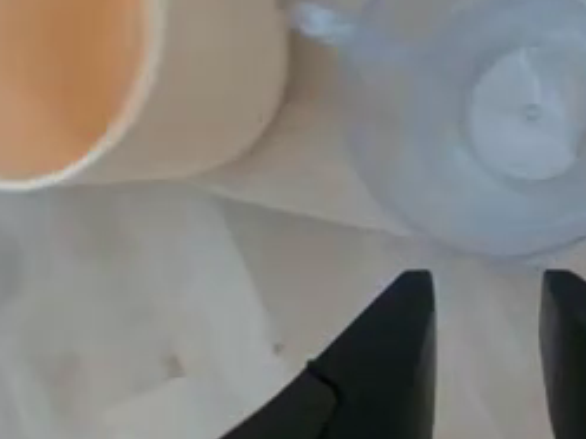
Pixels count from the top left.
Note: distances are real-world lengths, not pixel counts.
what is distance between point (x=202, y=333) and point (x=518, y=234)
It's about 156mm.
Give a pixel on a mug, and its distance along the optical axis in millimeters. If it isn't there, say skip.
(x=48, y=17), 246mm
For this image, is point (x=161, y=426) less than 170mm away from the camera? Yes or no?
no
